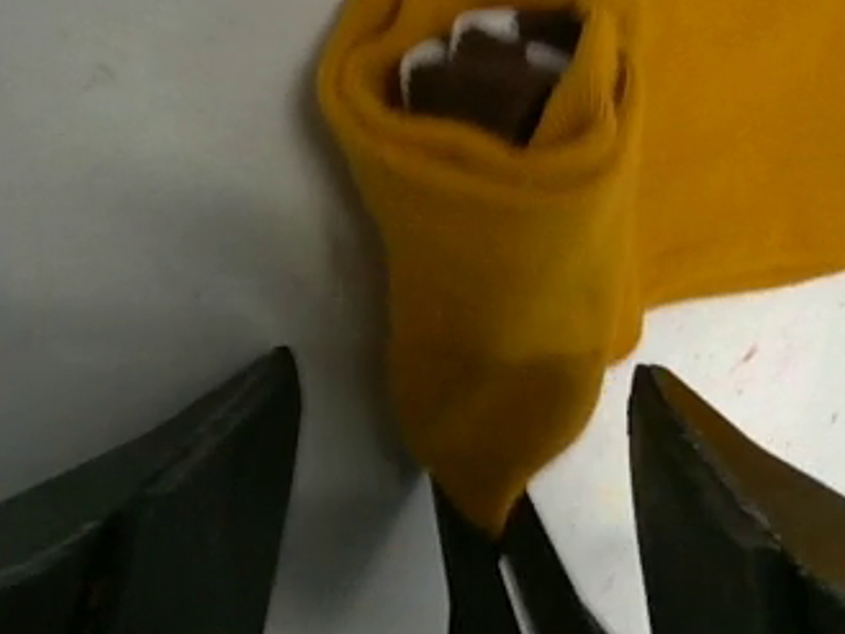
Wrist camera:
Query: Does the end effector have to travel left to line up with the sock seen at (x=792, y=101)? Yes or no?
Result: No
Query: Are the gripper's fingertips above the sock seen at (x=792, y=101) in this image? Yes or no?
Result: No
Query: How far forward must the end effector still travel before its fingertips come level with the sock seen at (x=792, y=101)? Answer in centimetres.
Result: 8.1
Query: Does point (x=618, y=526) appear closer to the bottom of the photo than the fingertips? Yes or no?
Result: Yes
